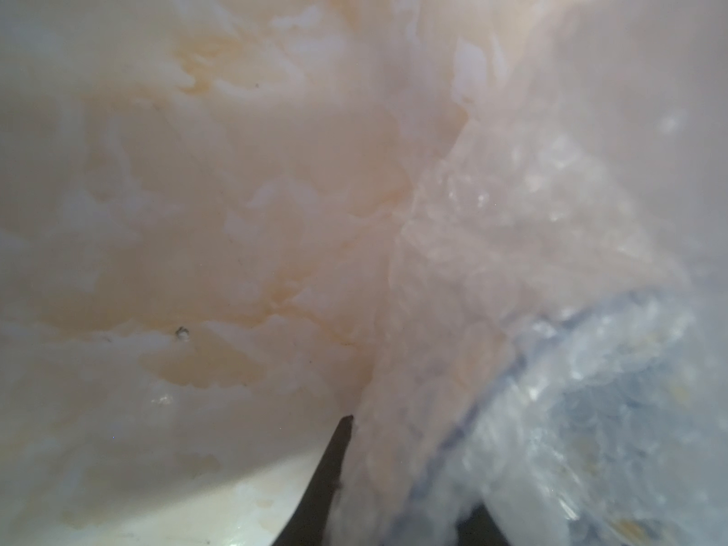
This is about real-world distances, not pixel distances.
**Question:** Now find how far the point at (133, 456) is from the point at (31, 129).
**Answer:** I'd say 75mm.

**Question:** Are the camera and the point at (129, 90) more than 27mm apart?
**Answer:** yes

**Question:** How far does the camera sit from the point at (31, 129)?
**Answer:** It's about 65mm away.

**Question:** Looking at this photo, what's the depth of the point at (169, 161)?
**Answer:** Estimated at 73mm.

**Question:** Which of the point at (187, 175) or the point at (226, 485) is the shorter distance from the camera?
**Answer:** Looks like the point at (187, 175).

